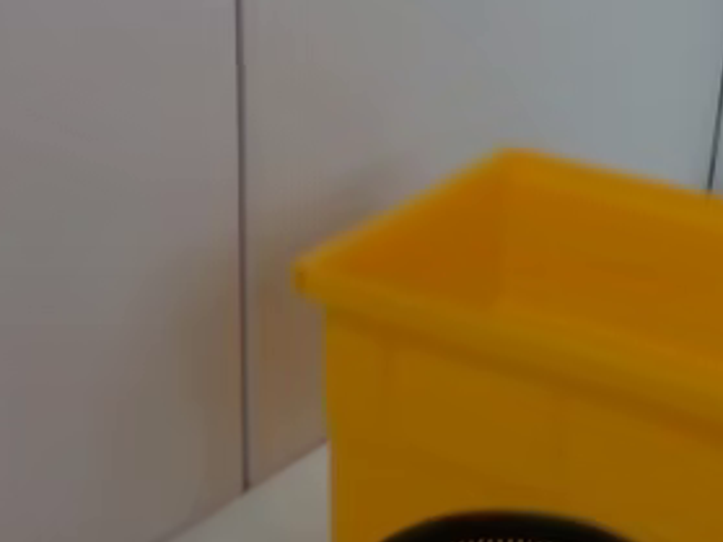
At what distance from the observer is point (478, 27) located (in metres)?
0.639

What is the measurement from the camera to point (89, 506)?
52.4 centimetres

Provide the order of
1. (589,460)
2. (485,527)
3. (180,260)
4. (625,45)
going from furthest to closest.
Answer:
(625,45), (180,260), (589,460), (485,527)

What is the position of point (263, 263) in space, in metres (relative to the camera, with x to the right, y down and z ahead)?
(-0.035, -0.003, 0.564)

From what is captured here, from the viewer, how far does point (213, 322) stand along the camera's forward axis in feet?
1.806

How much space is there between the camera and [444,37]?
0.622 m

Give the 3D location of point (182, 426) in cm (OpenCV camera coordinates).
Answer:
(-6.2, 5.4, 55.2)

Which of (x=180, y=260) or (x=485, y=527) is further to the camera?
(x=180, y=260)

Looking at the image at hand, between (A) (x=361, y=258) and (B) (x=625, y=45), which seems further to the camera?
(B) (x=625, y=45)

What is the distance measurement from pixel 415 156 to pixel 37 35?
0.678 ft

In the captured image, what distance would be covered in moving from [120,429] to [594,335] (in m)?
0.177

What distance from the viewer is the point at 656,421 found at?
43.9 centimetres

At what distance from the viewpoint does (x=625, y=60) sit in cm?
76.1

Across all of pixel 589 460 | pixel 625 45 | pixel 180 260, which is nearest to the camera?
pixel 589 460

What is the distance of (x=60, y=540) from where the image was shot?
0.517 meters

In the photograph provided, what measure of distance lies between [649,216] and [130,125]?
185 mm

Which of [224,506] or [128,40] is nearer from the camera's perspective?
[128,40]

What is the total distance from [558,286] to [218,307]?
12.7cm

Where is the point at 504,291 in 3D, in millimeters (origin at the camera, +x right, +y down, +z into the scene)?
(54, 8, 596)

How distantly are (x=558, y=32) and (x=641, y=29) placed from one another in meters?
0.085

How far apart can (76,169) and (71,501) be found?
11.1 centimetres

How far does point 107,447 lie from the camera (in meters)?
0.523

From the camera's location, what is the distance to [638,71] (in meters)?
0.775
